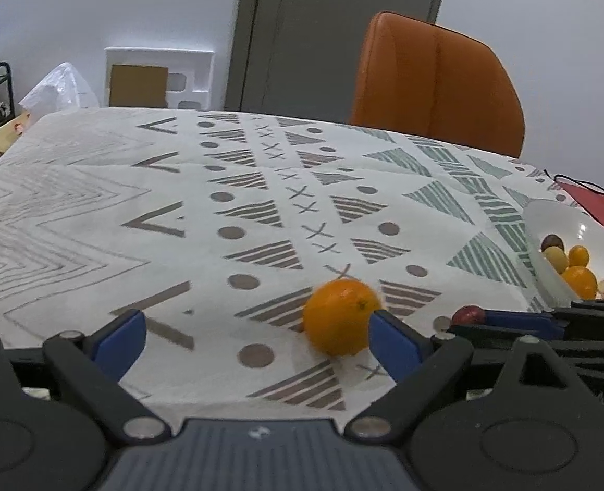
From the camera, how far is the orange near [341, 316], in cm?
18.7 centimeters
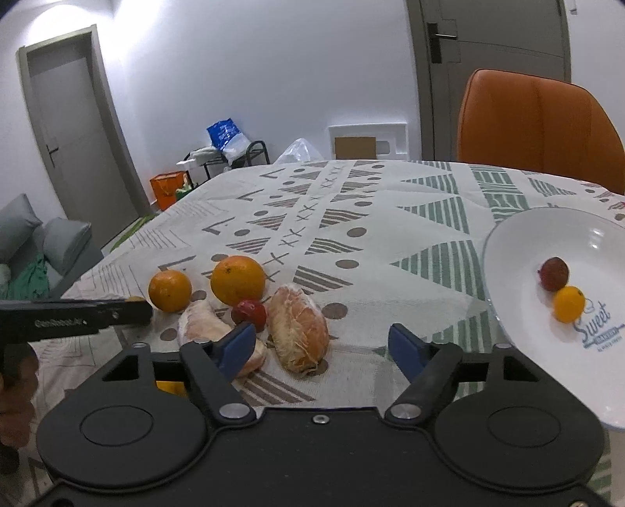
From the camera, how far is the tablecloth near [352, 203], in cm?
30.8 centimeters
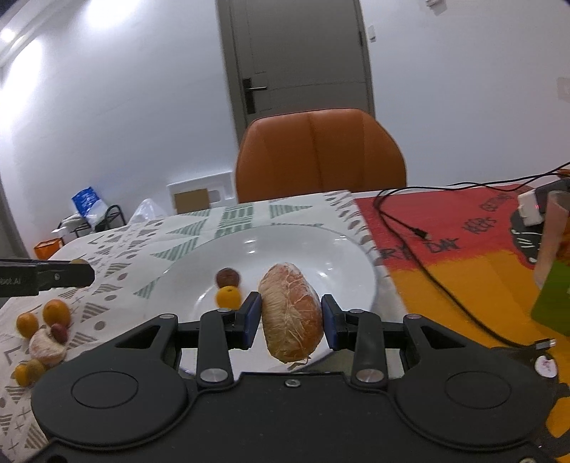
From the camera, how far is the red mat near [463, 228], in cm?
32.8 centimeters
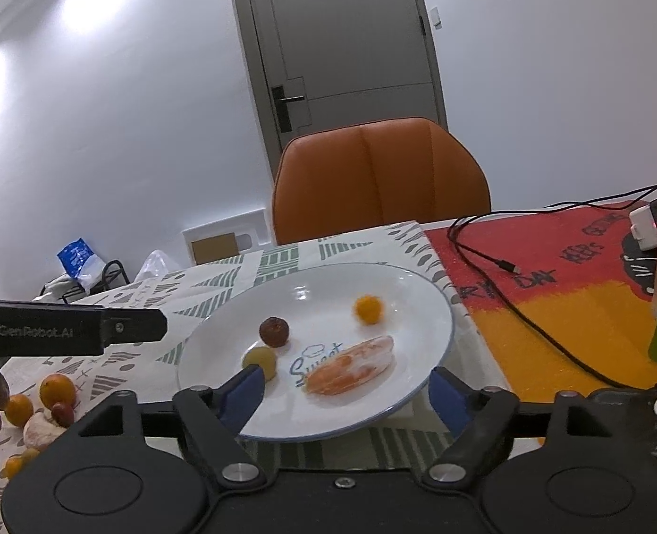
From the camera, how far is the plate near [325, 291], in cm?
32.5 centimeters
